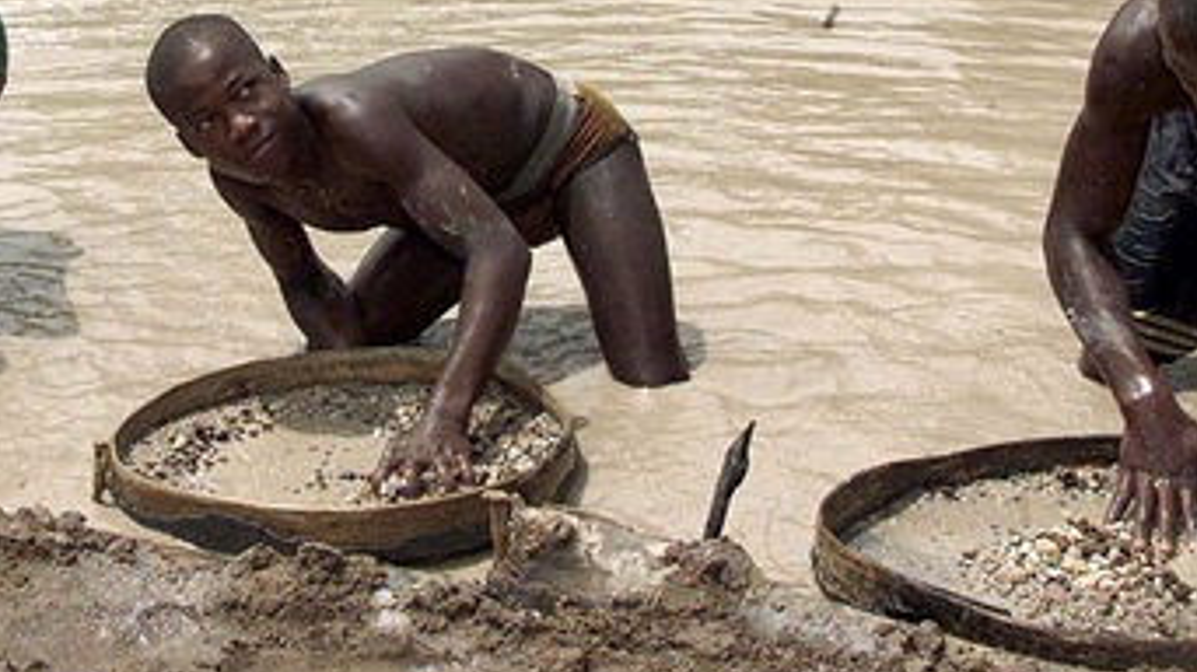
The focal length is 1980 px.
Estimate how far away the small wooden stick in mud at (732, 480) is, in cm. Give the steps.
Edges: (750, 420), (710, 540)
Actual size: about 18.0 cm
Size in pixels = sqrt((750 - 710)^2 + (540 - 420)^2) = 126 px
Depth = focal length * actual size / size in pixels = 1980 * 18.0 / 126 = 282.9 cm
